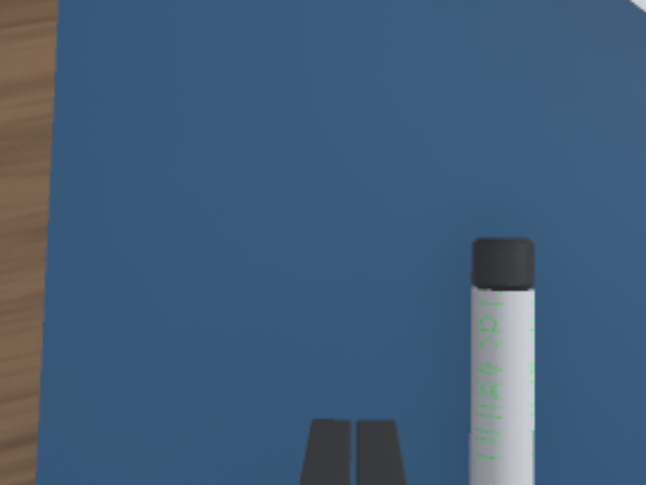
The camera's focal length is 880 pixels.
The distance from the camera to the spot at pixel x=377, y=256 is 16.3 cm.
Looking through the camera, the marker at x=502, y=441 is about 15.5 cm away.
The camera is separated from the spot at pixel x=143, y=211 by 15.8 cm.
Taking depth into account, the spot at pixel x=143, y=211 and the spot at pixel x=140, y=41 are 3.1 cm apart.
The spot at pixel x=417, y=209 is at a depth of 16.4 cm.
